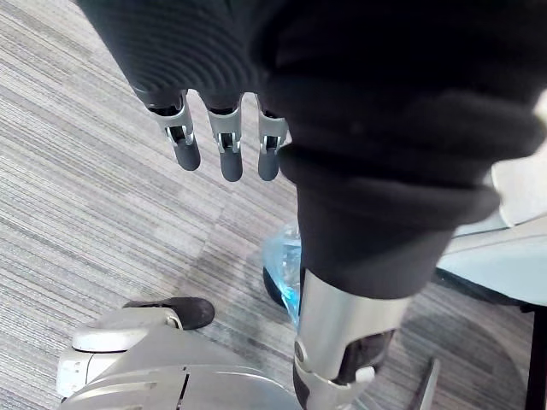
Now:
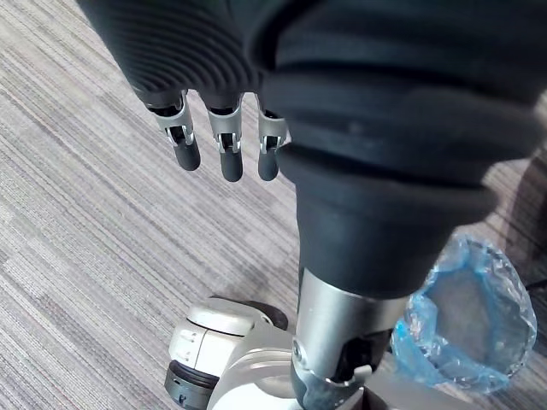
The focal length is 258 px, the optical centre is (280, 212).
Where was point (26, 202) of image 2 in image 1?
out of view
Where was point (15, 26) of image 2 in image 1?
out of view
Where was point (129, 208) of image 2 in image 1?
[1, 227]
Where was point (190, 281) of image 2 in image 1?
[97, 293]
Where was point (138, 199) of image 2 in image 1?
[10, 213]
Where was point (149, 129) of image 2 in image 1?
[7, 128]
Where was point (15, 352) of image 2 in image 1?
out of view
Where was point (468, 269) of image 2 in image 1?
hidden
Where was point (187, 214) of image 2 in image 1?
[78, 221]
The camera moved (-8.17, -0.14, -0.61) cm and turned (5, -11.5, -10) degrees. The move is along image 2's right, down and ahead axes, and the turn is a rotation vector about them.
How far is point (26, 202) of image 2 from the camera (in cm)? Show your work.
Same point in image 1: out of view, so can't triangulate
Depth ≈ 54.8 cm
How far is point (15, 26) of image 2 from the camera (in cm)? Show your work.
Same point in image 1: out of view, so can't triangulate
Depth ≈ 65.0 cm
